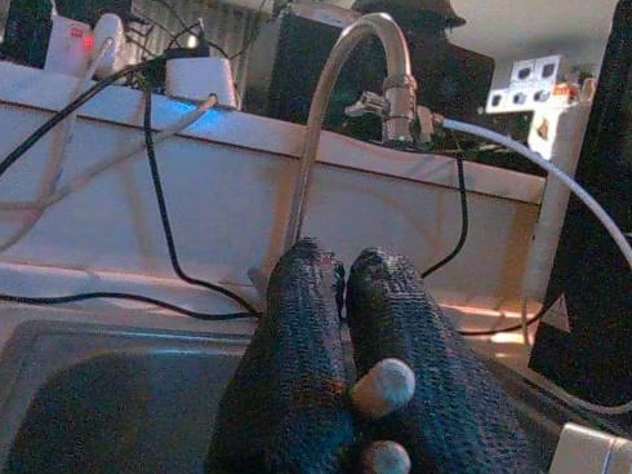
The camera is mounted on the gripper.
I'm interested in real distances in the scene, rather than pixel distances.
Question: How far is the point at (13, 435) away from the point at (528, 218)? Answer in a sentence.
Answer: The distance is about 669 mm.

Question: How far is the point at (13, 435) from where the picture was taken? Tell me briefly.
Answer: Somewhere near 322 mm.

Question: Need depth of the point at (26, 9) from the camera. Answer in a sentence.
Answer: The depth is 538 mm.

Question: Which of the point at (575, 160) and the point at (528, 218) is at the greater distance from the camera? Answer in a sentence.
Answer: The farther one is the point at (528, 218).

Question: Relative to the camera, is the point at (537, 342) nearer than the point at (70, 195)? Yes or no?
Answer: No

